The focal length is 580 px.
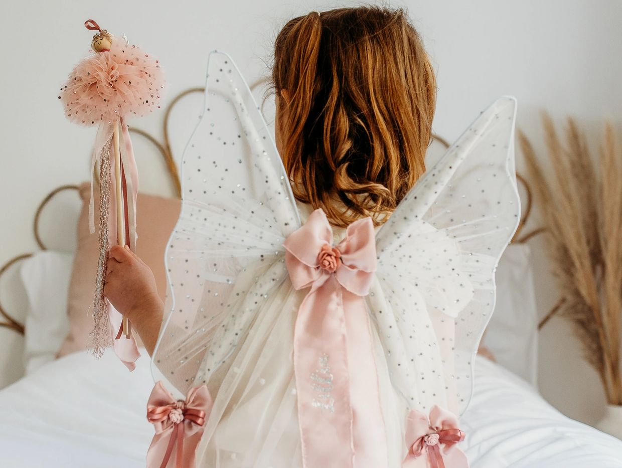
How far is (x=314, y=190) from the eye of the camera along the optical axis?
2.78ft

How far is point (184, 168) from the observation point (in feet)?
2.36

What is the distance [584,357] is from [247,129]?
176 cm

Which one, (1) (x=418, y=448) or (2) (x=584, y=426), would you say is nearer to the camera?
(1) (x=418, y=448)

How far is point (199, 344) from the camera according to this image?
30.1 inches

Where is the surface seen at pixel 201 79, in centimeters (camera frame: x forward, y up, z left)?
(205, 55, 39)

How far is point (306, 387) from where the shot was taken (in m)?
0.71

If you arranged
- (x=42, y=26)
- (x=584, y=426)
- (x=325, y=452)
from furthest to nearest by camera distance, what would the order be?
(x=42, y=26) → (x=584, y=426) → (x=325, y=452)

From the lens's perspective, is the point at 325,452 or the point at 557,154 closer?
the point at 325,452

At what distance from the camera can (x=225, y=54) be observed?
69 centimetres

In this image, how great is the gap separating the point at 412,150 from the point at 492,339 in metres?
1.35

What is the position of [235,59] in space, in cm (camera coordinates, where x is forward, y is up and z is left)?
(203, 61, 26)

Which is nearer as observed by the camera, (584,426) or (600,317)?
(584,426)

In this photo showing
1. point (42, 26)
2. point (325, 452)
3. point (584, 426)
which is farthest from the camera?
point (42, 26)

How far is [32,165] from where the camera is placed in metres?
2.01

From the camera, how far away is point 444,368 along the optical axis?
813 millimetres

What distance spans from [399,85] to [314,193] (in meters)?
0.20

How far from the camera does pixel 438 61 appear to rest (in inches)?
81.5

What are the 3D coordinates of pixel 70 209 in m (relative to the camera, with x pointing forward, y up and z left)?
(2.04, 0.08, 0.85)

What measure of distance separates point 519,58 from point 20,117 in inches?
68.8

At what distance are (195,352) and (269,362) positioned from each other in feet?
0.36

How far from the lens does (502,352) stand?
202 cm

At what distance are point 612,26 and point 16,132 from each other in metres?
2.11
